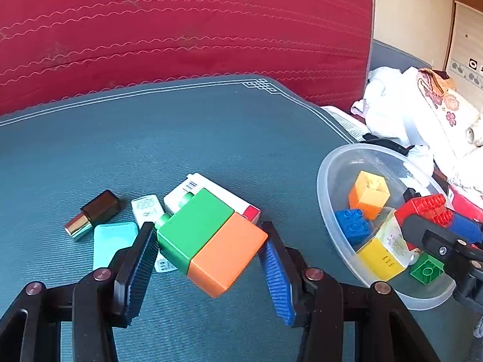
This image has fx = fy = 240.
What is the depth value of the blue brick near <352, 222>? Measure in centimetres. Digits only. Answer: 20.1
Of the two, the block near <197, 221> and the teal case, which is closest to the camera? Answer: block
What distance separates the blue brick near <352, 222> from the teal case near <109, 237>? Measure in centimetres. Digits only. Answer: 22.7
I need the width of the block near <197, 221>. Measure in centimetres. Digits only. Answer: 2.0
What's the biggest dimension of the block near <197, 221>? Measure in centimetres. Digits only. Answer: 3.8
